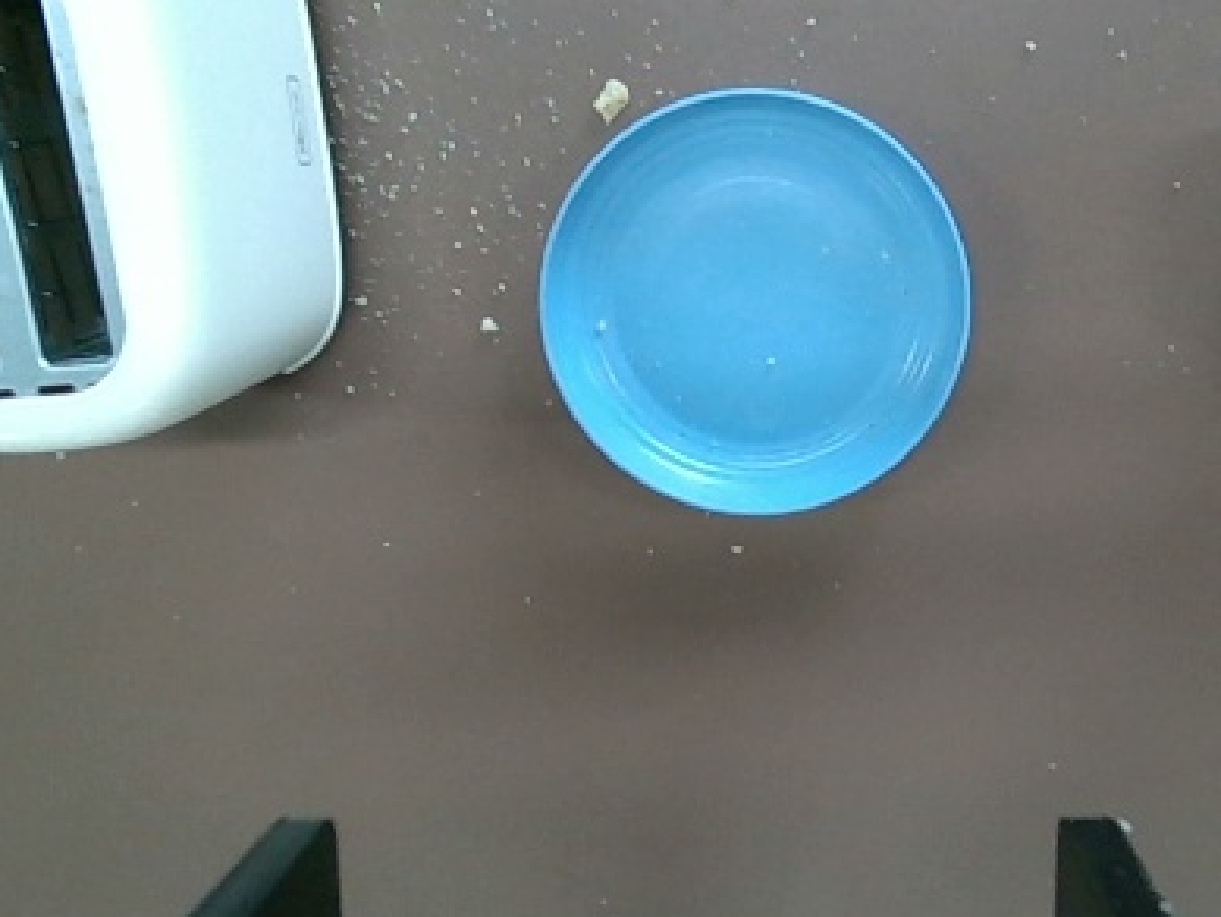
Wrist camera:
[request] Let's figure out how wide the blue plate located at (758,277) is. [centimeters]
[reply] 19.6 cm
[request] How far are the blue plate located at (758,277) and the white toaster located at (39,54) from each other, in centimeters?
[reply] 29.9 cm
